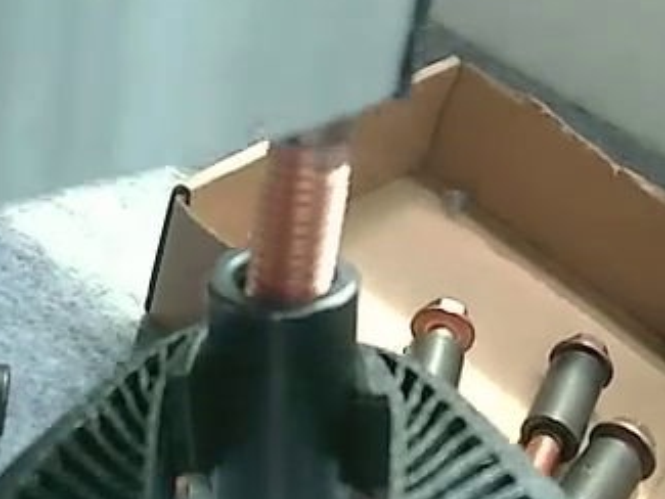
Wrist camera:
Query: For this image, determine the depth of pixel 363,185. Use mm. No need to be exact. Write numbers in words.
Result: Three hundred forty-nine millimetres
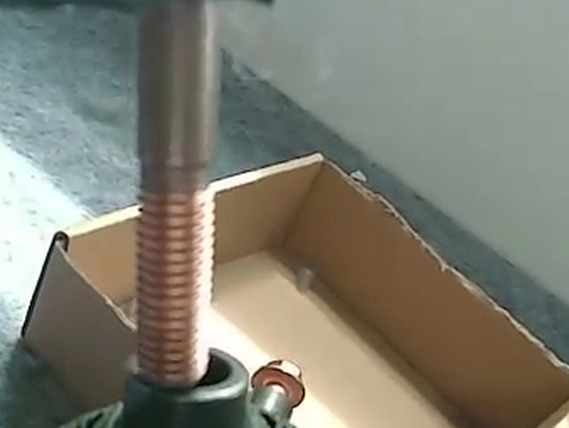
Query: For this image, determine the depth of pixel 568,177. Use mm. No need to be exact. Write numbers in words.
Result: Four hundred forty-one millimetres
